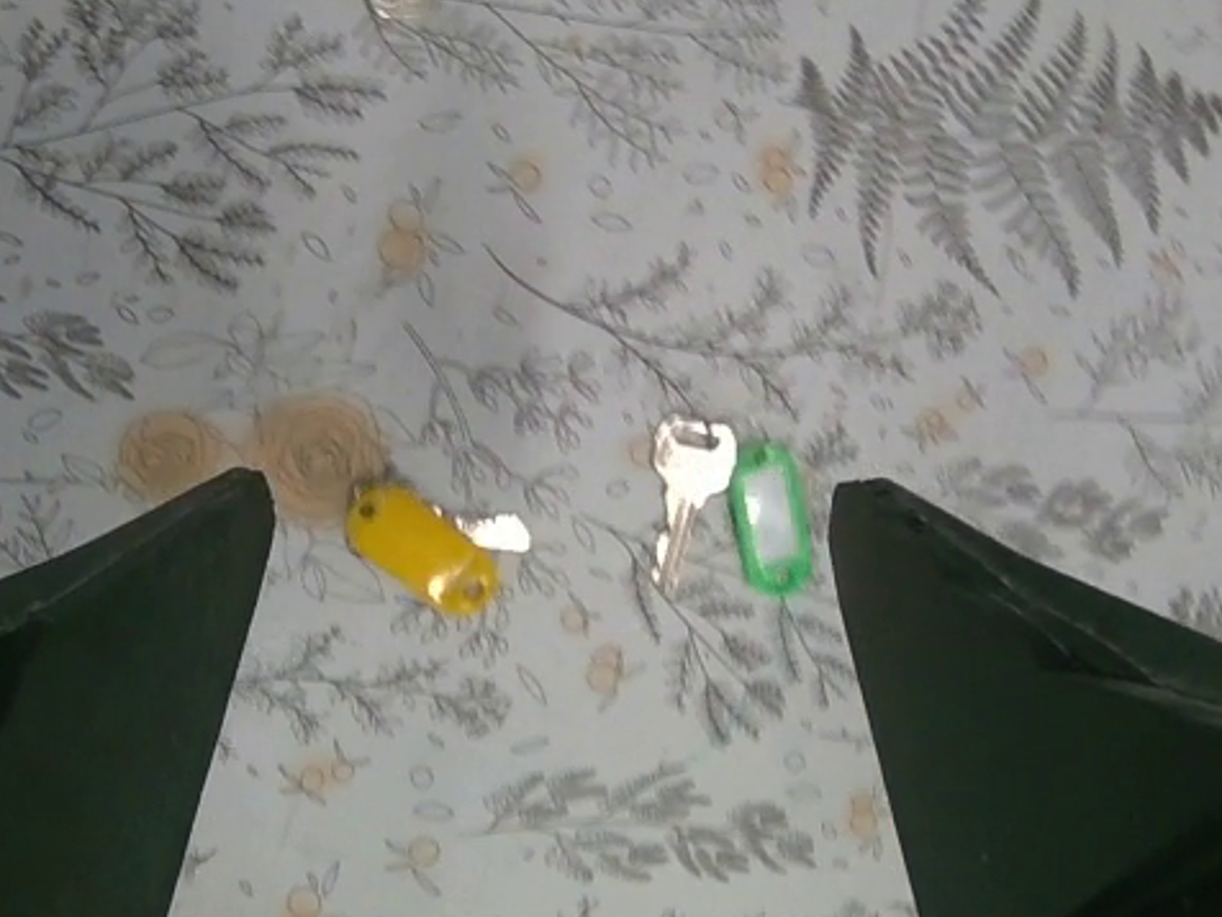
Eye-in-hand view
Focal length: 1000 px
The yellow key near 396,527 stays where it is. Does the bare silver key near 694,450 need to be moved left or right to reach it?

Left

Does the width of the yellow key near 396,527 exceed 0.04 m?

No

